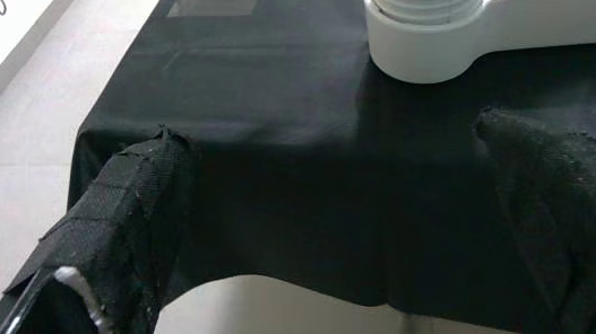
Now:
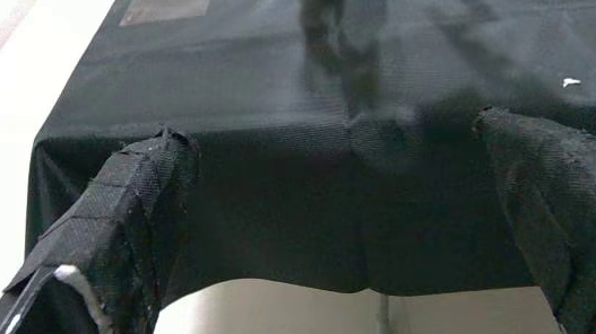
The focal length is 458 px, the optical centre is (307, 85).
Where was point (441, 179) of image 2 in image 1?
[472, 219]
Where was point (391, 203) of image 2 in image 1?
[417, 234]
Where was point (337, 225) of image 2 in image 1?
[360, 246]
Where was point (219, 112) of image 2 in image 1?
[254, 121]
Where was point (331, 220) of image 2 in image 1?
[355, 241]
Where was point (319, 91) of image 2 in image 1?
[355, 111]
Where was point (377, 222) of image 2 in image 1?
[401, 250]
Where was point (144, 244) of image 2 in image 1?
on the gripper
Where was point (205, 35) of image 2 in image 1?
[248, 36]
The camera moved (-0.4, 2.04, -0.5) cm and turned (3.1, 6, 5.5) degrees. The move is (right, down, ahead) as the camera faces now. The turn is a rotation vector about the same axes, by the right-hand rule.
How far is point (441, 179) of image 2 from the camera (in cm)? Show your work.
Match in image 1: (472, 219)
Lens distortion: small
With the camera's turn undone = (472, 219) rotated by (-3.1, -6, -5.5) degrees = (435, 227)
Disparity in y = 227 − 179 = 48 px
Pixels from centre = 227 − 85 = 142 px
Depth = (focal length × move down − pixels from centre × move ahead) ÷ disparity = (458 × 2.04 − 142 × (-0.5)) ÷ 48 = (934.32 − (-71)) ÷ 48 = 1005.32 ÷ 48 = 20.9 cm
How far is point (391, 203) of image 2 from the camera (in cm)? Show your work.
Match in image 1: (417, 234)
Lens distortion: small
With the camera's turn undone = (417, 234) rotated by (-3.1, -6, -5.5) degrees = (384, 249)
Disparity in y = 249 − 203 = 46 px
Pixels from centre = 249 − 85 = 164 px
Depth = (focal length × move down − pixels from centre × move ahead) ÷ disparity = (458 × 2.04 − 164 × (-0.5)) ÷ 46 = (934.32 − (-82)) ÷ 46 = 1016.32 ÷ 46 = 22.1 cm
